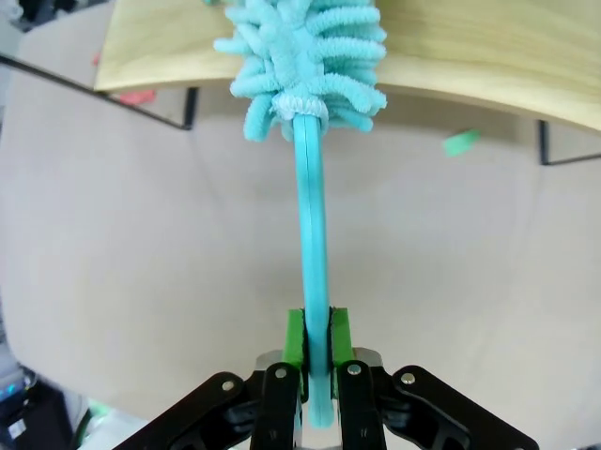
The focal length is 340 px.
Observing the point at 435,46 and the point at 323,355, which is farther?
the point at 435,46

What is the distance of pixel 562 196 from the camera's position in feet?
1.018

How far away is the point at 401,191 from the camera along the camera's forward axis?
0.334 meters

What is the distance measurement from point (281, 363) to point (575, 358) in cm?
43.2

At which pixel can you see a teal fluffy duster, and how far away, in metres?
(313, 234), 0.132 metres

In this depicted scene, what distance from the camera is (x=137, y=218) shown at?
0.370m

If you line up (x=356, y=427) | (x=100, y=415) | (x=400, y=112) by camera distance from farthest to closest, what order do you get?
(x=100, y=415) > (x=400, y=112) > (x=356, y=427)

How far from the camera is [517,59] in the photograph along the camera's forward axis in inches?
6.32

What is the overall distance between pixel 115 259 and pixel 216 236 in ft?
0.472

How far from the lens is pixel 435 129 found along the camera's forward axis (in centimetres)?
32.4

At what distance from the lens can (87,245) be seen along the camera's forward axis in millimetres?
383

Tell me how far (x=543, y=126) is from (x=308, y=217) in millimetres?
338

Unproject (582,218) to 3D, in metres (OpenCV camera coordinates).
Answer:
(0.326, -0.015, 0.308)

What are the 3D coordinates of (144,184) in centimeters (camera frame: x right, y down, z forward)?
(-18.9, -5.5, 36.6)

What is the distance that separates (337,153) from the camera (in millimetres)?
338

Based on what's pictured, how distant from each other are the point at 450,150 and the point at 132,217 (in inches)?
14.32

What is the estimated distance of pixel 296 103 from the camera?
12.4 centimetres

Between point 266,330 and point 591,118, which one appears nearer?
point 591,118
